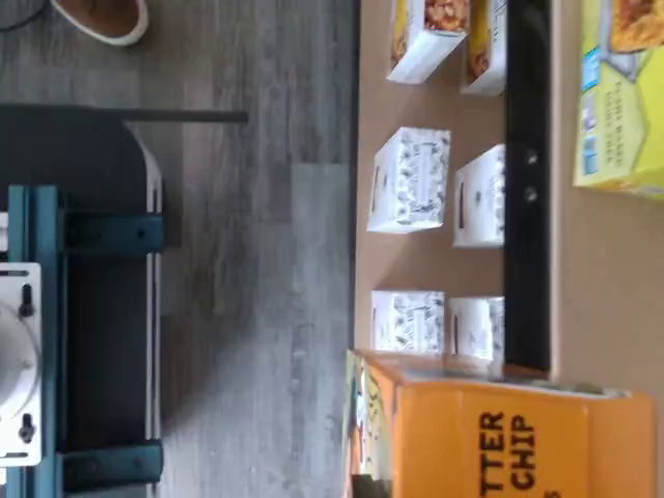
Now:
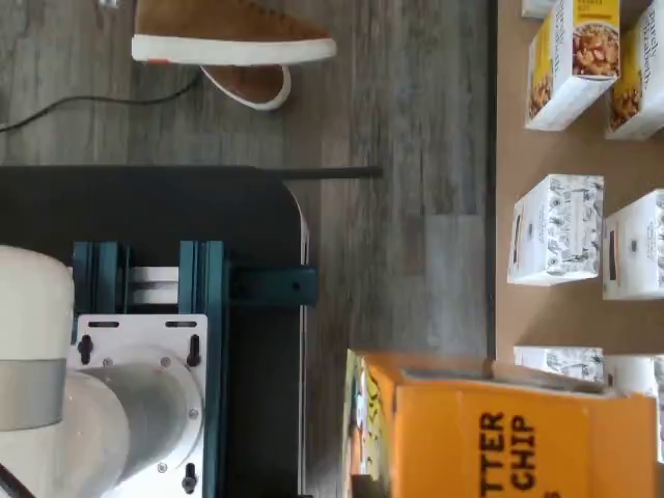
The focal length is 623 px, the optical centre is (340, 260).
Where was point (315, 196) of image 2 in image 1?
[177, 140]
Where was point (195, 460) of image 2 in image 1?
[32, 410]
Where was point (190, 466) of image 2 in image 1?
[26, 416]
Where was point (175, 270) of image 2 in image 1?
[4, 216]
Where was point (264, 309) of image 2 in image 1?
[108, 257]
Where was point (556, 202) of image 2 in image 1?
[406, 155]
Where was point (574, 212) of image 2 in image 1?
[422, 164]
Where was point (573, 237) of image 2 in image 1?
[420, 188]
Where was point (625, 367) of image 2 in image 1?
[466, 309]
